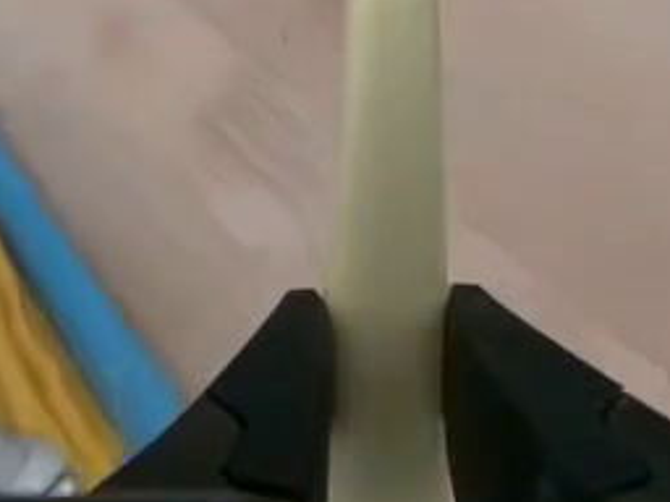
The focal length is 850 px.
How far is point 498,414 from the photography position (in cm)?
7.7

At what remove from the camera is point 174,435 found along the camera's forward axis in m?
0.067

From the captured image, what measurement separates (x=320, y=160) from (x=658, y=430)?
0.189 metres

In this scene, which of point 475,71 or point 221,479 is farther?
point 475,71

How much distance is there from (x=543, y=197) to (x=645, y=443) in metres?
0.165

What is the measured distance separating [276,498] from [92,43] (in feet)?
0.916

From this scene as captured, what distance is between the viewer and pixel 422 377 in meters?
0.097

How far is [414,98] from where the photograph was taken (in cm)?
10.1

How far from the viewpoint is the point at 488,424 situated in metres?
0.080

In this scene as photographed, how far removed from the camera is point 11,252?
0.250 metres

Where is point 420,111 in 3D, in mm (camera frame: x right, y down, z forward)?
(10, -17, 101)

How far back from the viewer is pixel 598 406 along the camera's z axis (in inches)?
2.91

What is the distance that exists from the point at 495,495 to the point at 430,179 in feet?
0.123

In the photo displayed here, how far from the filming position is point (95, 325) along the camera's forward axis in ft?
0.708

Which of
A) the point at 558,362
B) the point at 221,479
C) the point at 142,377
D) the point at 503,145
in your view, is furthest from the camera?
the point at 503,145

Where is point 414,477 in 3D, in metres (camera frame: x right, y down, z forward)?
(0.009, 0.025, 0.097)

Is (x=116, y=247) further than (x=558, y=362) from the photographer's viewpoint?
Yes
